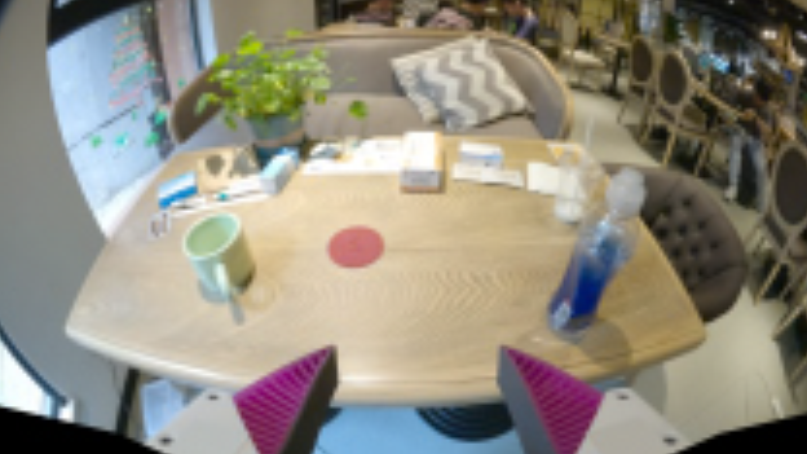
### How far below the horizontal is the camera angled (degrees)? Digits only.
42

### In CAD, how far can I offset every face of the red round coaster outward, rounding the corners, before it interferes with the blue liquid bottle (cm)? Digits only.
25.4

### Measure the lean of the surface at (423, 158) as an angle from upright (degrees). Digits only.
88

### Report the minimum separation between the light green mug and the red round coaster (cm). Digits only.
11.7

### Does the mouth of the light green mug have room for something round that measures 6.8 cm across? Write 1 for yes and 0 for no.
1

